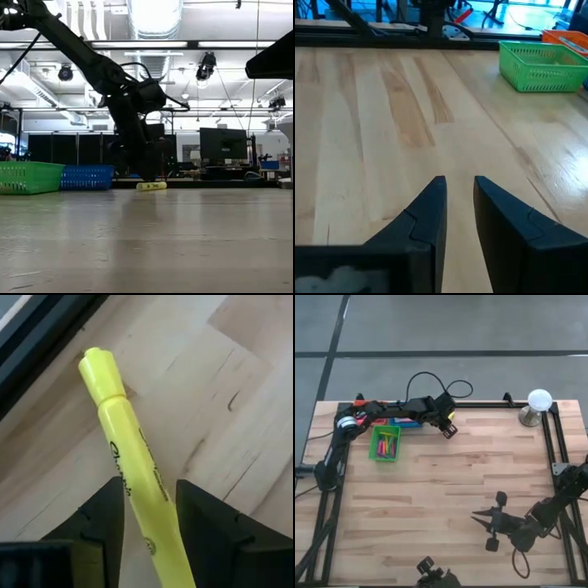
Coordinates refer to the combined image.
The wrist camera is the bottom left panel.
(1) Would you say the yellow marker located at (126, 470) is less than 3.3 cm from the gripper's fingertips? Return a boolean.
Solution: True
